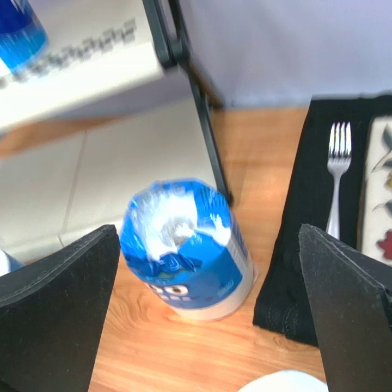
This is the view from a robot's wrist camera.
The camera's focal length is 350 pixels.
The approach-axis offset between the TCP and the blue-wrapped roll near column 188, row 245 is 8 cm.
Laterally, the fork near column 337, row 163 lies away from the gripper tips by 16 cm right.
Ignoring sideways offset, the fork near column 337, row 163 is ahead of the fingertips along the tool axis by 23 cm.
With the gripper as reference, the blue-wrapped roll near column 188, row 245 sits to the left.
